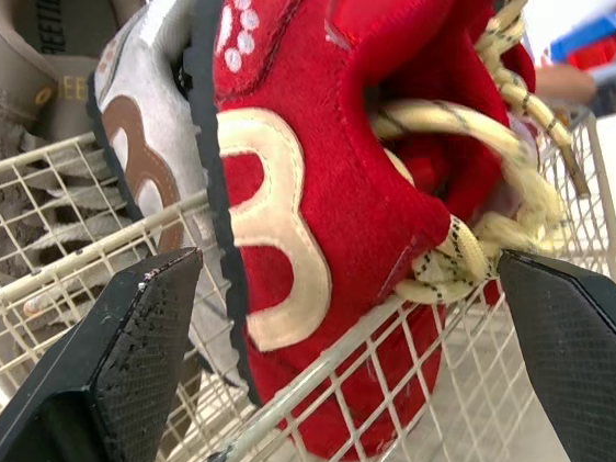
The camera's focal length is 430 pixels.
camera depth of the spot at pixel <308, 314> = 11 centimetres.
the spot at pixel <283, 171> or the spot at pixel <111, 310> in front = The spot at pixel <111, 310>.
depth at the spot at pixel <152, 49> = 15 centimetres.
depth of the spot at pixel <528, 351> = 9 centimetres.
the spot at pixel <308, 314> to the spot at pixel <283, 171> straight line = 4 centimetres.
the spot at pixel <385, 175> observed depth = 9 centimetres.
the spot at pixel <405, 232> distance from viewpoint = 9 centimetres.
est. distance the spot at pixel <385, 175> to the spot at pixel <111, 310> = 6 centimetres.
